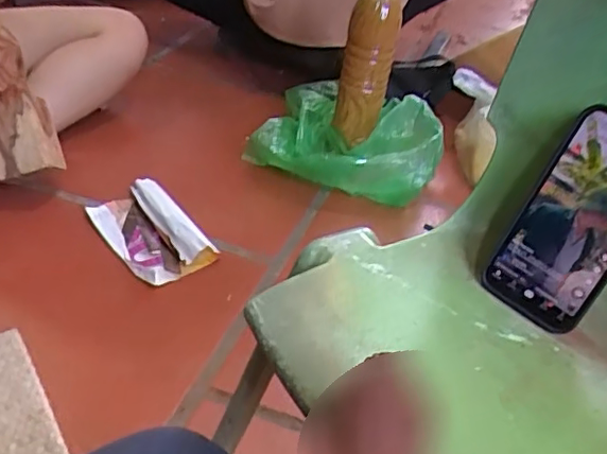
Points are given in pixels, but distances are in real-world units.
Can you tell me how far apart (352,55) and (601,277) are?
64.2 centimetres

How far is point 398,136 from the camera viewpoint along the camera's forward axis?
101.2 cm

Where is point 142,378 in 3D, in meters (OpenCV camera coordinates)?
(-0.185, 0.174, 0.738)

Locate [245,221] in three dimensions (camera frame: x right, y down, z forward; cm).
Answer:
(-9.4, -1.0, 104.7)

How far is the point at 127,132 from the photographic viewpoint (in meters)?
1.11

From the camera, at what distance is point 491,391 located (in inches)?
16.50

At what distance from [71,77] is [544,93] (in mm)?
924

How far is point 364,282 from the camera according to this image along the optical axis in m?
0.48

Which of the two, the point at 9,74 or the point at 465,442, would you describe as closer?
the point at 465,442

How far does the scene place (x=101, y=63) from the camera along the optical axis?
3.692 feet

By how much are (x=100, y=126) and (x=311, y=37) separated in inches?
18.89

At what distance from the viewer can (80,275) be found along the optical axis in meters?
0.82

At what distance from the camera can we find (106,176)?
1005 millimetres

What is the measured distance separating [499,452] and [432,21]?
1.47 meters

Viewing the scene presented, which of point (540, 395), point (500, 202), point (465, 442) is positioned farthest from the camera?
point (500, 202)

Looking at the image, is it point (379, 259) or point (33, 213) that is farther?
point (33, 213)

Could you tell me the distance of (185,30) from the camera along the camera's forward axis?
4.948 ft

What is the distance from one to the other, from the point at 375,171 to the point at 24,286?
0.51 meters

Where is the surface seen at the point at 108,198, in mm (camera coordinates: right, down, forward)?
(-297, -43, 979)

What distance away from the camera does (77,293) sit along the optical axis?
0.81 m

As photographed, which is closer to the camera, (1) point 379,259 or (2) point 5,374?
(1) point 379,259

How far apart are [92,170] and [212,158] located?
0.19 m

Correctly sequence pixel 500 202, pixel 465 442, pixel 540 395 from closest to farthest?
pixel 465 442 → pixel 540 395 → pixel 500 202
